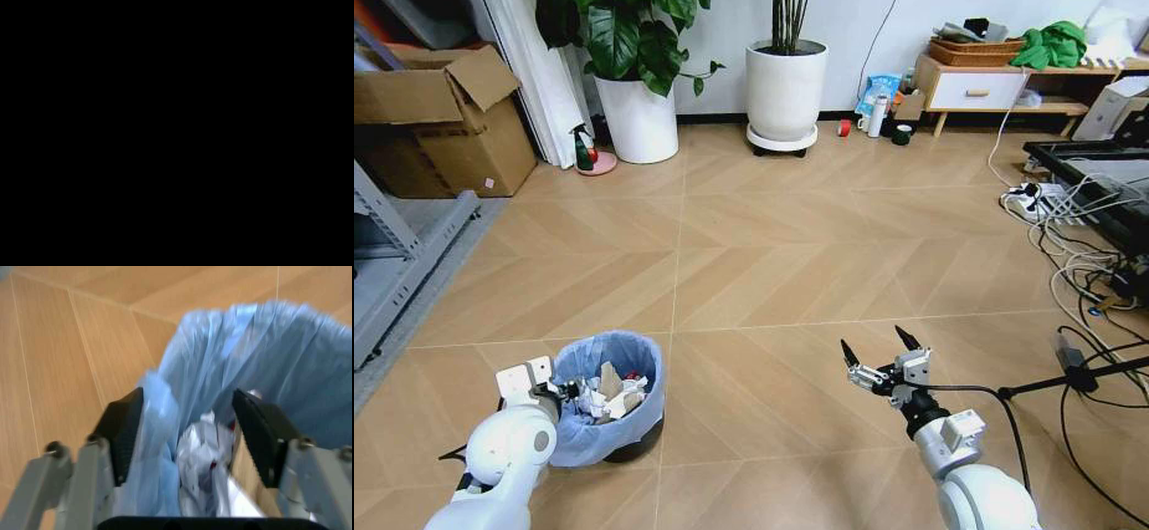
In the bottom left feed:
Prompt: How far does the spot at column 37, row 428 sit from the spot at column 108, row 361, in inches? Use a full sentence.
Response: The spot at column 37, row 428 lies at a distance from the spot at column 108, row 361 of about 7.6 inches.

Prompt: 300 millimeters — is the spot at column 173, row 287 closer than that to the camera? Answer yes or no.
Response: No

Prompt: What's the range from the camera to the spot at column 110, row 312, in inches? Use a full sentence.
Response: The spot at column 110, row 312 lies at roughly 20.3 inches from the camera.

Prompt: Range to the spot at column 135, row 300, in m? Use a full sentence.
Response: In camera coordinates, the spot at column 135, row 300 has a depth of 0.530 meters.

